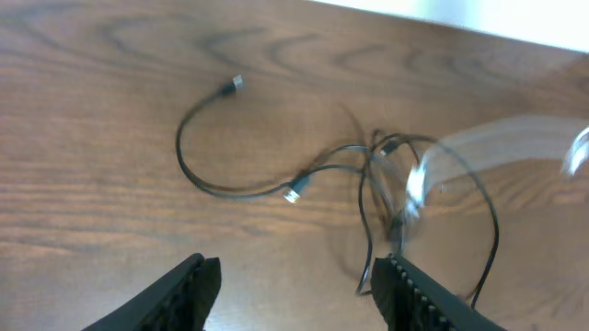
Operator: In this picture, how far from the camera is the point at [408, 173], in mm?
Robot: It's about 452mm away.
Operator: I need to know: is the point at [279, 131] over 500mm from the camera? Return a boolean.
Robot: false
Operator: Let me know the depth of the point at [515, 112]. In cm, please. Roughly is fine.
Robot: The depth is 57cm.
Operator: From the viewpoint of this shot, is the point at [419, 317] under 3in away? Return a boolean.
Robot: true
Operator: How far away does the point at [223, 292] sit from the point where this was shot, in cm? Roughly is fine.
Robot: Somewhere near 33cm.
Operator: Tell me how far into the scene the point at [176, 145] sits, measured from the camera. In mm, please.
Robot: It's about 347mm away.
